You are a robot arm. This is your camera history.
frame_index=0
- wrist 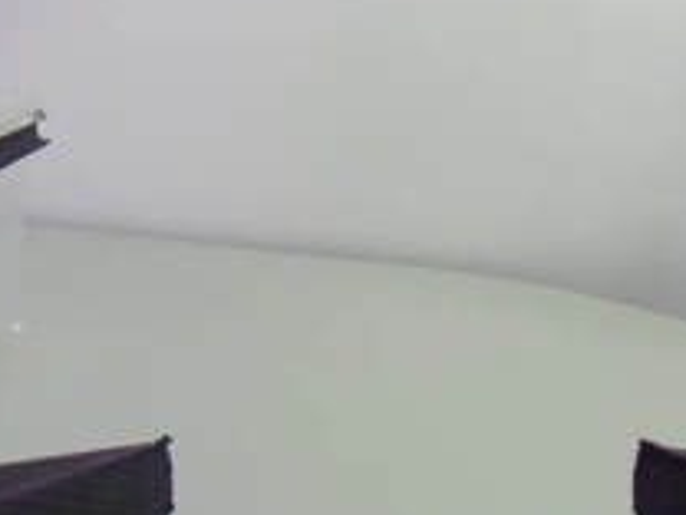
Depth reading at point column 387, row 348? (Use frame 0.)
596 millimeters

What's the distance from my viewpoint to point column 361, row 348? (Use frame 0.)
591 millimeters

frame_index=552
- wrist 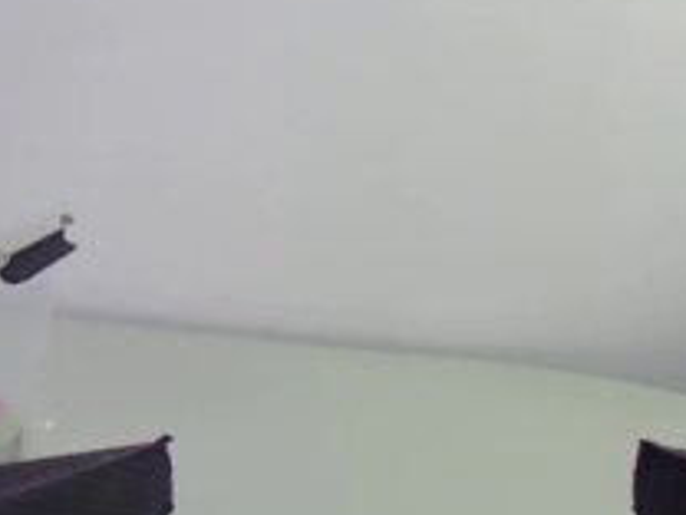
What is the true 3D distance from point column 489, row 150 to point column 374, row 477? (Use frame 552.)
392 millimeters

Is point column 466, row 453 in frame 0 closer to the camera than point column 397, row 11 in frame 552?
Yes

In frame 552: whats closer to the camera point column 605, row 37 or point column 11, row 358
Point column 11, row 358

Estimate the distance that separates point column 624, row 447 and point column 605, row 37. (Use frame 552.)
429 millimeters

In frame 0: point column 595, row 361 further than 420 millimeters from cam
Yes

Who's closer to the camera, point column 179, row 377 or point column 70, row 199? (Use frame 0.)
Point column 179, row 377

